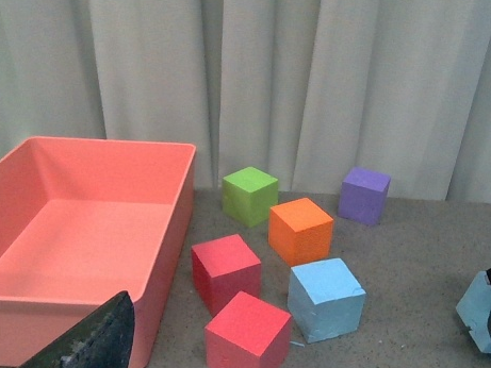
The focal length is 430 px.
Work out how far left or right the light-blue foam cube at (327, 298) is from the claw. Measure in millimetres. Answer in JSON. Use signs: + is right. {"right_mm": 49}
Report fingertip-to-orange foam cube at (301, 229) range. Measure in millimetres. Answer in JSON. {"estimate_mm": 428}
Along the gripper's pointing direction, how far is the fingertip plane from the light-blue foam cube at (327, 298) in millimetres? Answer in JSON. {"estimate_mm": 255}
